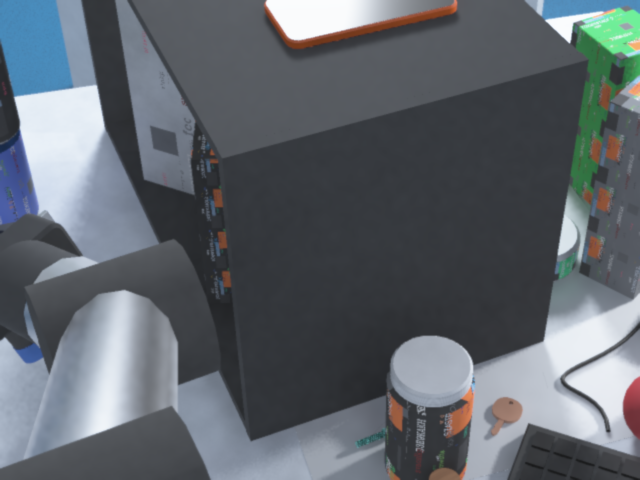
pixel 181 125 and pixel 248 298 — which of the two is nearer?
pixel 248 298

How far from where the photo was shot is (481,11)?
929mm

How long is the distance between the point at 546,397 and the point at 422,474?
6.46 inches

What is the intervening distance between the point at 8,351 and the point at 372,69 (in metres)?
0.462

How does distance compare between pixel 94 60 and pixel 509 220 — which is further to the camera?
pixel 94 60

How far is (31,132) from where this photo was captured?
4.413ft

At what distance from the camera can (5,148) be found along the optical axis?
114.8cm

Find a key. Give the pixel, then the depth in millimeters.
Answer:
[505, 412], 1019 millimeters

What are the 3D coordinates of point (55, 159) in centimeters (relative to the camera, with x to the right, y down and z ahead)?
(-29.9, -9.1, 130.6)

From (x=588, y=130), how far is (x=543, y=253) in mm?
236

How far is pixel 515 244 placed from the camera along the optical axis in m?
0.979

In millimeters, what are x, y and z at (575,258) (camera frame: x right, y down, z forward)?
(252, 18, 1140)

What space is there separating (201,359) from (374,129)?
0.695 ft

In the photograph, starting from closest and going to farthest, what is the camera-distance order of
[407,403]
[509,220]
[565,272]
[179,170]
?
[407,403], [509,220], [565,272], [179,170]

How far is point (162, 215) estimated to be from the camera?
121.3cm

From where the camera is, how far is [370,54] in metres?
0.887

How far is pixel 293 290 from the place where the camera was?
0.907m

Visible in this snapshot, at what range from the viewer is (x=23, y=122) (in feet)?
4.461
